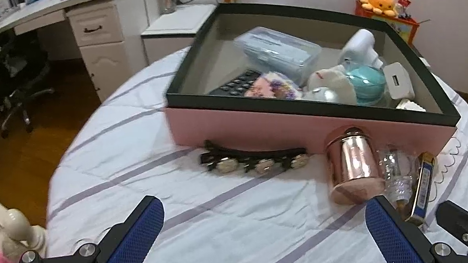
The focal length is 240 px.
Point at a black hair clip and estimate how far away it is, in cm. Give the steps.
Pixel: (225, 160)
Edges: (200, 155), (306, 164)
Span in the image = sqrt((306 - 200)**2 + (164 - 155)**2) = 106 px
Physical span ~ 9.2 cm
Distance from the camera = focal length * physical span / span in the image = 240 * 9.2 / 106 = 20.8 cm
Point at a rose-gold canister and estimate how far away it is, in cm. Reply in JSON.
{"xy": [352, 162], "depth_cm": 17.4}
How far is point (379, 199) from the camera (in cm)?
10.1
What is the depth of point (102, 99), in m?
1.160
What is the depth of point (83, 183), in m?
0.178
